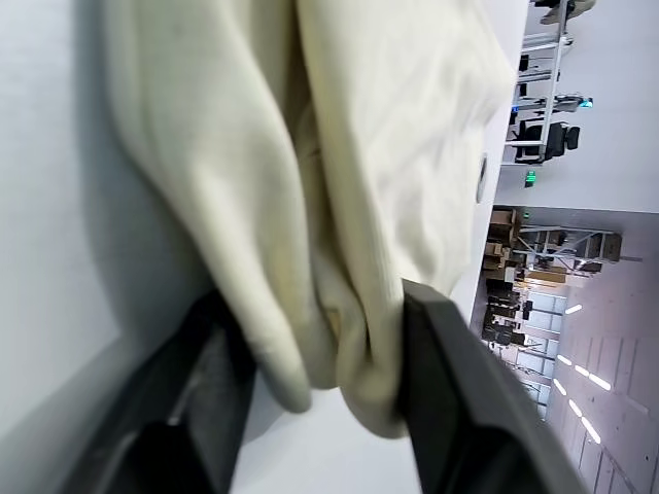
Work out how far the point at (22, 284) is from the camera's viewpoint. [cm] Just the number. 5.3
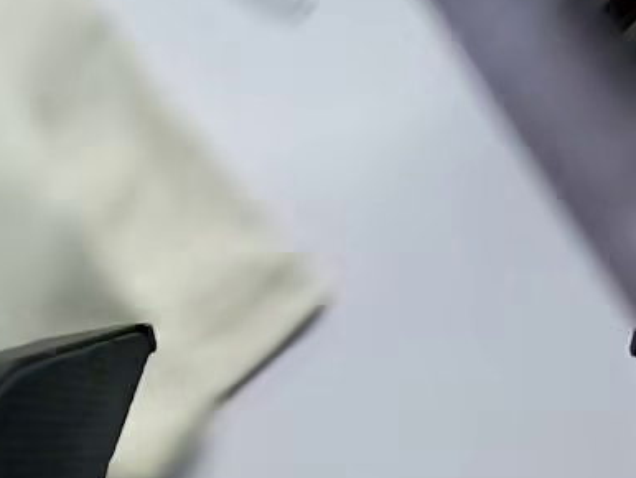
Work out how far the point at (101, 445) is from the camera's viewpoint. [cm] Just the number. 8.8
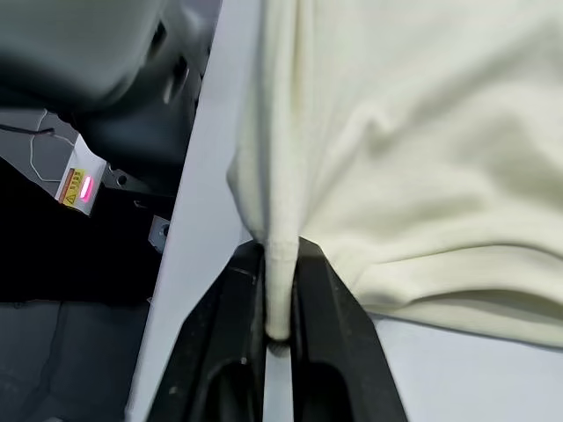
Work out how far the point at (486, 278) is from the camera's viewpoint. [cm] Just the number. 9.5
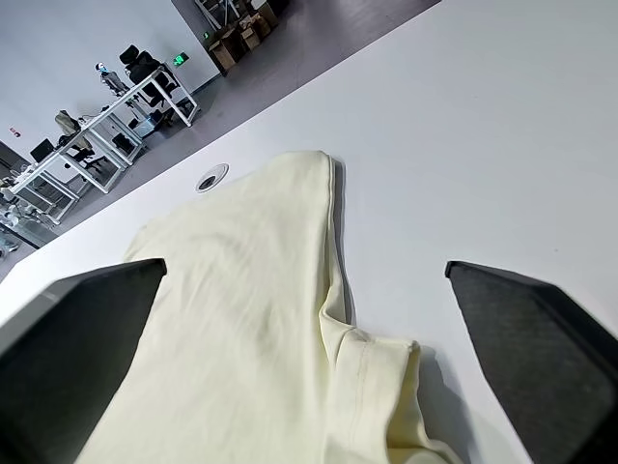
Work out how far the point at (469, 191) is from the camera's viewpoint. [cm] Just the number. 18.1
